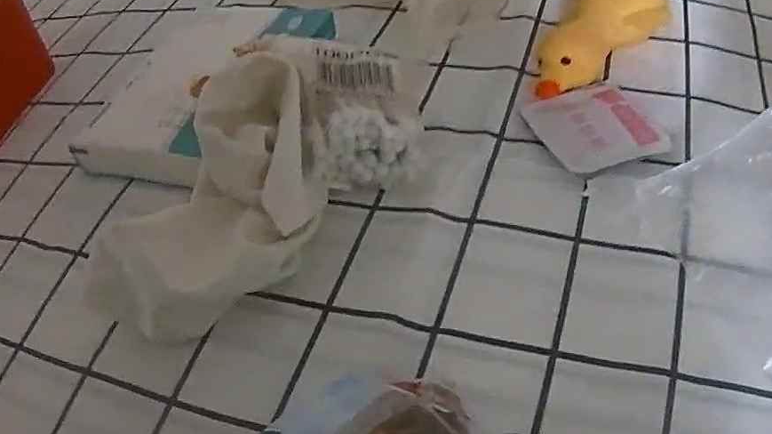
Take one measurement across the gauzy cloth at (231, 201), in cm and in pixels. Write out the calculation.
Physical size ≈ 10.2 cm
Edge pixels: (139, 331), (308, 96)
Size in pixels = √((308 − 139)² + (331 − 96)²) = 289 px
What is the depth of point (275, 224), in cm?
22.0
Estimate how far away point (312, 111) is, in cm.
23.2
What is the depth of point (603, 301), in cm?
21.3
